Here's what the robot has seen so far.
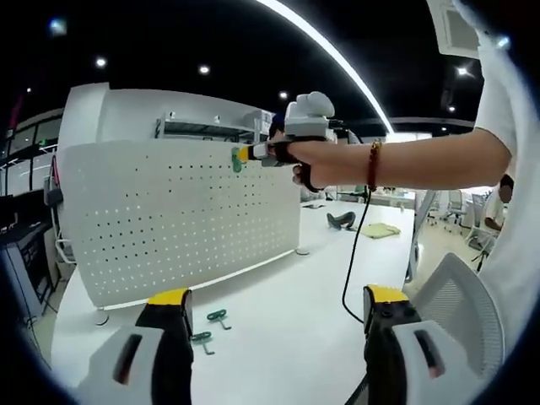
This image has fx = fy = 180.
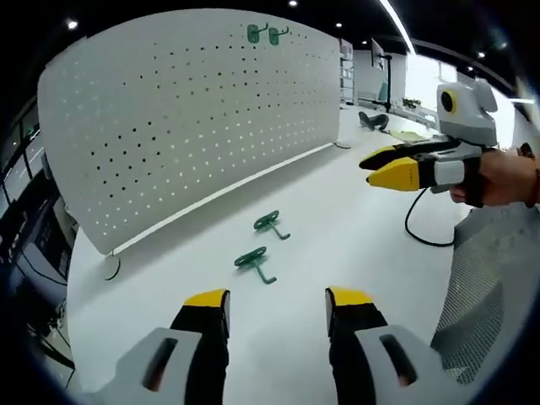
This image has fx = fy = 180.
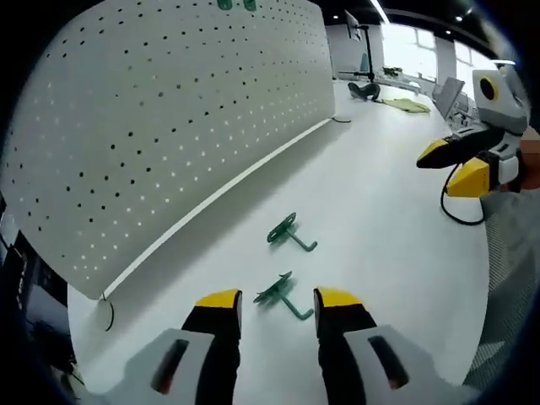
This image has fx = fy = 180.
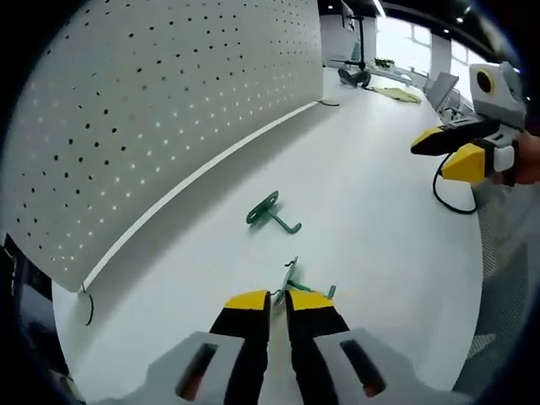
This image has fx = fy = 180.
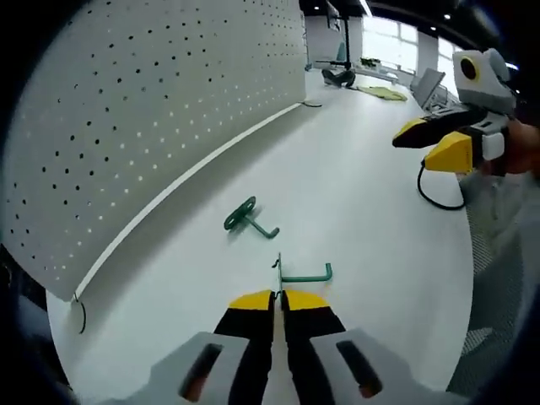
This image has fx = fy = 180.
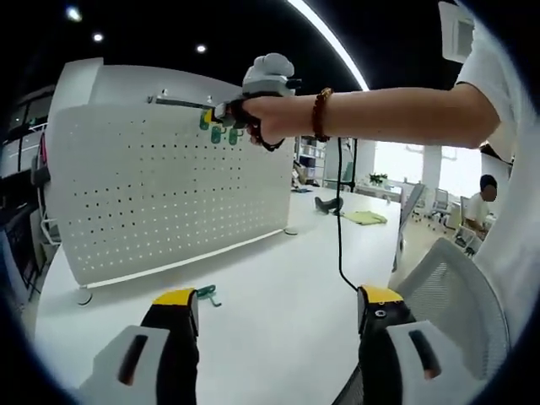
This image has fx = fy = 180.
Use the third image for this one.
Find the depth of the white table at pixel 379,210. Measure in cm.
Approximately 20.0 cm.
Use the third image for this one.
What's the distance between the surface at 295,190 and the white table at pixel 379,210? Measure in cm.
Approximately 12.1 cm.
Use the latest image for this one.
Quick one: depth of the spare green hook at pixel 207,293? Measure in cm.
Approximately 30.1 cm.
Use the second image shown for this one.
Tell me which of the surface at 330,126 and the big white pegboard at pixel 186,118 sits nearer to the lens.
The big white pegboard at pixel 186,118.
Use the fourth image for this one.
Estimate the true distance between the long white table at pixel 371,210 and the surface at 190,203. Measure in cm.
Approximately 21.8 cm.
